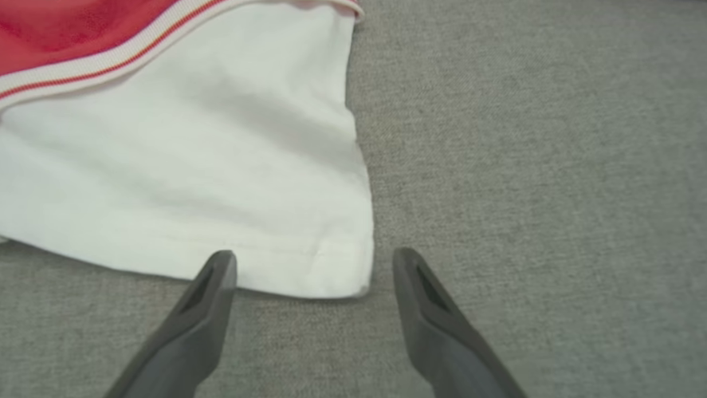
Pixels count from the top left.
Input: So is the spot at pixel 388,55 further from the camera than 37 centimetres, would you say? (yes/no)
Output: No
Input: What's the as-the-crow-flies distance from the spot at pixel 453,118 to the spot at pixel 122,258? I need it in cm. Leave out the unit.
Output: 11.8
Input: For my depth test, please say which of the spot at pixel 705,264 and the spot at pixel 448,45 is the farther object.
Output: spot at pixel 448,45
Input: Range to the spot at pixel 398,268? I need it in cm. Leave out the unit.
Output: 10.0
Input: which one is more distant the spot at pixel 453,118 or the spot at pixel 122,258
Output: spot at pixel 453,118
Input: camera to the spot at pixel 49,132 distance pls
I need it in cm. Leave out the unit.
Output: 12.6
